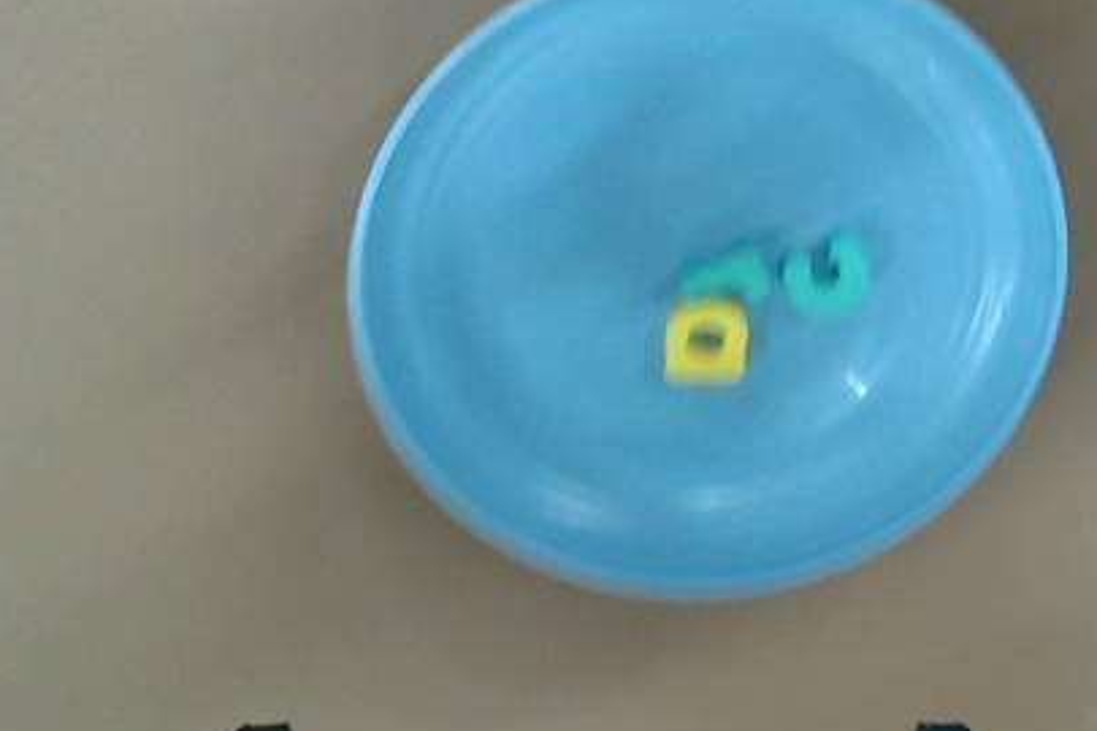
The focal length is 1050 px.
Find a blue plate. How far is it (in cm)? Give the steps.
Location: (686, 101)
Opposite edges: (350, 268), (1065, 268)
Apparent span = 1065 - 350 = 715 px
Real span ≈ 19.5 cm
Distance from the camera = focal length × real span / apparent span = 1050 × 19.5 / 715 = 28.6 cm
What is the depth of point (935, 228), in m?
0.304
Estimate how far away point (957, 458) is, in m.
0.325
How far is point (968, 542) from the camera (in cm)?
36.9
